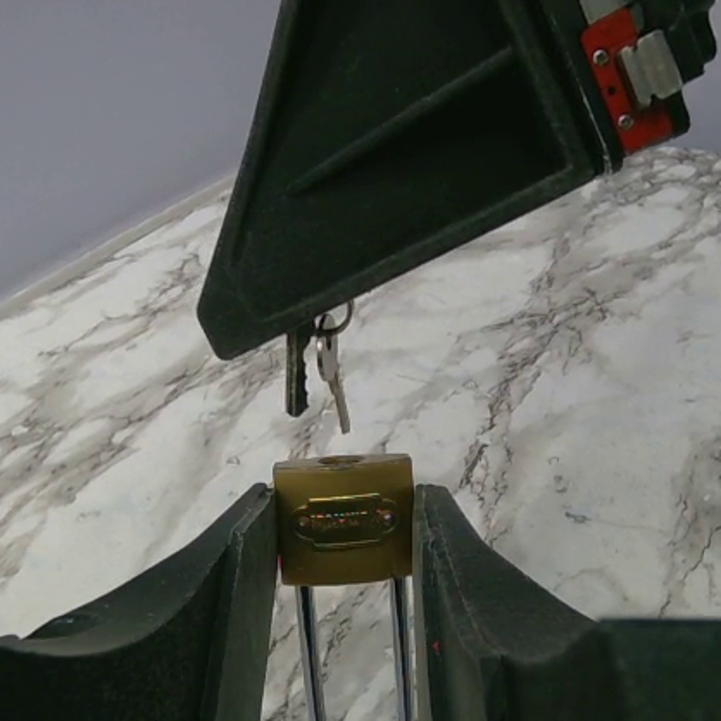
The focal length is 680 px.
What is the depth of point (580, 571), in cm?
28.2
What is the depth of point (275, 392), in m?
0.401
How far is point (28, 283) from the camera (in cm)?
56.9
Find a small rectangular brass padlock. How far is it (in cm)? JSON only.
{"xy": [344, 504], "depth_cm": 14.2}
